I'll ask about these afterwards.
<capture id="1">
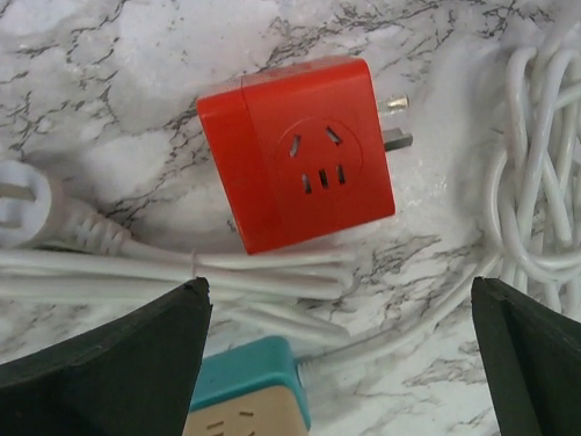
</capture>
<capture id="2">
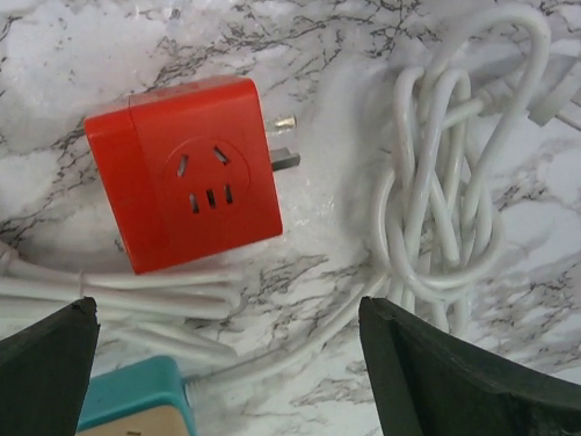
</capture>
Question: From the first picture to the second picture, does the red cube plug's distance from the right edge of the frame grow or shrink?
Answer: grow

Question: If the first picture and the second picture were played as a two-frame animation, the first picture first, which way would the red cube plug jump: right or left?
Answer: left

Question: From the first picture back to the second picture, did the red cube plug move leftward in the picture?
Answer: yes

